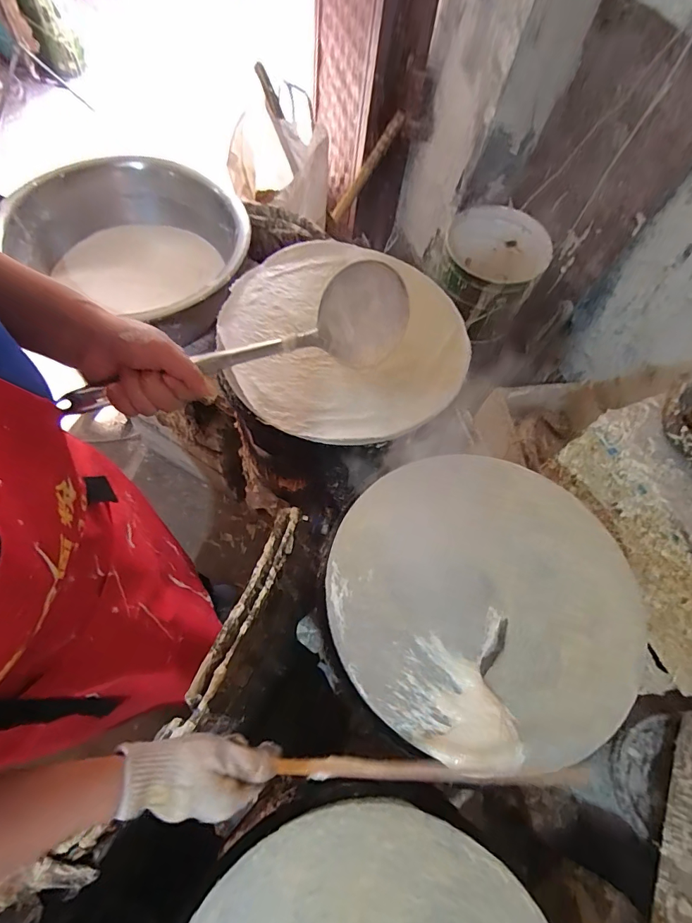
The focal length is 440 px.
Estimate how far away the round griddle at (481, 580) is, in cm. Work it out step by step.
Endpoints: (326, 615), (646, 617)
Real span ≈ 38.6 cm
Apparent span = √((646 - 326)² + (617 - 615)²) = 320 px
Distance from the camera = focal length · real span / apparent span = 440 · 38.6 / 320 = 53.1 cm
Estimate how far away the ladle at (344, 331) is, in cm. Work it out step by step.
Endpoints: (62, 416), (389, 267)
Real span ≈ 34.0 cm
Apparent span = √((389 - 62)² + (416 - 267)²) = 359 px
Distance from the camera = focal length · real span / apparent span = 440 · 34.0 / 359 = 41.7 cm
